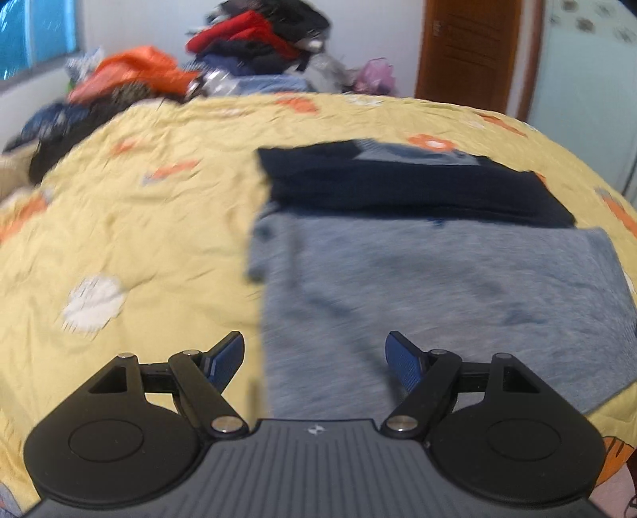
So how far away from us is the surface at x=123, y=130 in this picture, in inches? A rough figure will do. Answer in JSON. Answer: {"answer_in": 20}
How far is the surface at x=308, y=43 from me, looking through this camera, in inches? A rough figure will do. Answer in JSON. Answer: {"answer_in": 63}
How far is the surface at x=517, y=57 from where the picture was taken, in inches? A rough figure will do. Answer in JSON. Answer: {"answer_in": 66}
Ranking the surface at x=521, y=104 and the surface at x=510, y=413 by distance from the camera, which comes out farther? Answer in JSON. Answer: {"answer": "surface at x=521, y=104"}
